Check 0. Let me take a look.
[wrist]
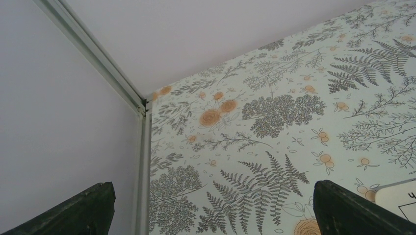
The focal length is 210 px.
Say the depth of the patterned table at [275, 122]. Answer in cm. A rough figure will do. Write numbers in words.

Thirty-four centimetres

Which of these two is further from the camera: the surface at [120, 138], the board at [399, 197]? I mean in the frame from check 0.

The surface at [120, 138]

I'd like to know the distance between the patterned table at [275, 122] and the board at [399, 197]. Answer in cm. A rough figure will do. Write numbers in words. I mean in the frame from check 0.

Seventeen centimetres

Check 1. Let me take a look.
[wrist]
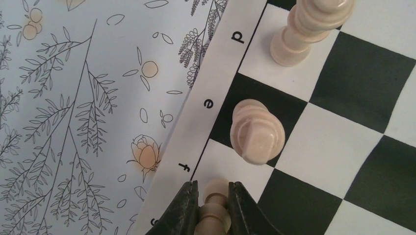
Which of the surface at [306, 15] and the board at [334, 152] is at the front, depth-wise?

The surface at [306, 15]

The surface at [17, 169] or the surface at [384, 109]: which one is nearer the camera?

The surface at [384, 109]

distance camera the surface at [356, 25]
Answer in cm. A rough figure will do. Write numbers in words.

Ten centimetres

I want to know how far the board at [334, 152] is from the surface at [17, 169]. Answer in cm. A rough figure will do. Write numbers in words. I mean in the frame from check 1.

Nineteen centimetres

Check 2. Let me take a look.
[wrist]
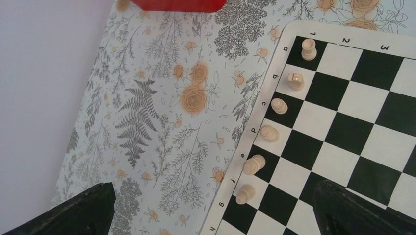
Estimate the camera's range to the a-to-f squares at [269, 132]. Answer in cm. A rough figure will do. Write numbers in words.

Twenty-two centimetres

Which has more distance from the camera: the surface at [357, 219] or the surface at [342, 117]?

The surface at [342, 117]

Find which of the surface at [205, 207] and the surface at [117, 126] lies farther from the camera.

The surface at [117, 126]

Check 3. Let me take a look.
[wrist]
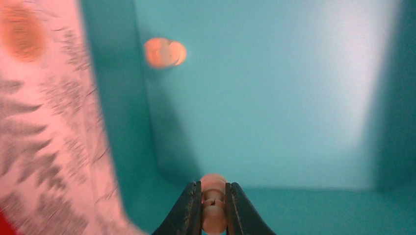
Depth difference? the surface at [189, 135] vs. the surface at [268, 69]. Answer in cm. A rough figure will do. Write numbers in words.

Two centimetres

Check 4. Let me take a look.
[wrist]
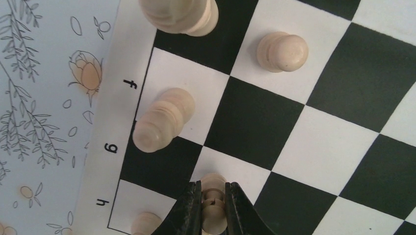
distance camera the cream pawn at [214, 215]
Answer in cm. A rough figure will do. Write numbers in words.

Eight centimetres

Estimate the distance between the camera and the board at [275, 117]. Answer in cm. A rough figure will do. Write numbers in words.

Ten centimetres

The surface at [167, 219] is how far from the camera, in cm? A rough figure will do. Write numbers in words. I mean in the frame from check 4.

Six centimetres

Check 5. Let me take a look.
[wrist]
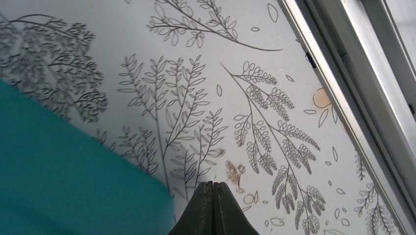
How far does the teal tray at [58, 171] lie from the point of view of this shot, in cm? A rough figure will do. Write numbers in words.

Ten centimetres

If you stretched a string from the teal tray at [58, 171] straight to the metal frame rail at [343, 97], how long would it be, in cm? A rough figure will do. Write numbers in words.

Fifteen centimetres

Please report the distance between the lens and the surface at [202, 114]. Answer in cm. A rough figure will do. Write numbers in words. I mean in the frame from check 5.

Eleven centimetres

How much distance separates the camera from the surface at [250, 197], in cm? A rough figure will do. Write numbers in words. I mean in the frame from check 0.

Twenty-eight centimetres

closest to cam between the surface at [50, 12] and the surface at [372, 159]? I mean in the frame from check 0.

The surface at [372, 159]

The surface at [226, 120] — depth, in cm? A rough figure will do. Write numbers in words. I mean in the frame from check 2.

Thirty centimetres

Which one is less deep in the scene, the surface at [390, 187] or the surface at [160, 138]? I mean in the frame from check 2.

The surface at [390, 187]

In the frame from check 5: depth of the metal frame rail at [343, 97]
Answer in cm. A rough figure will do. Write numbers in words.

Eleven centimetres

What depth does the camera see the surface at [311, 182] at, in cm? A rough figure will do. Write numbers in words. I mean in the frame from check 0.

Twenty-six centimetres

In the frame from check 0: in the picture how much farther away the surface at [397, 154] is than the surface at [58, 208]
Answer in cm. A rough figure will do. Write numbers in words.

Eighteen centimetres

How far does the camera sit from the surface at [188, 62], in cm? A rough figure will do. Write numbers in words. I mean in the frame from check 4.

Ten centimetres

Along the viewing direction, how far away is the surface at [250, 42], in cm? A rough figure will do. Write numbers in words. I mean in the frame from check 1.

Eleven centimetres

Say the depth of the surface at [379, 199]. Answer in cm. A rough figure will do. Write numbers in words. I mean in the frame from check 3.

Fifteen centimetres

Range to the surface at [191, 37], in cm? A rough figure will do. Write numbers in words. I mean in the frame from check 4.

Nine centimetres

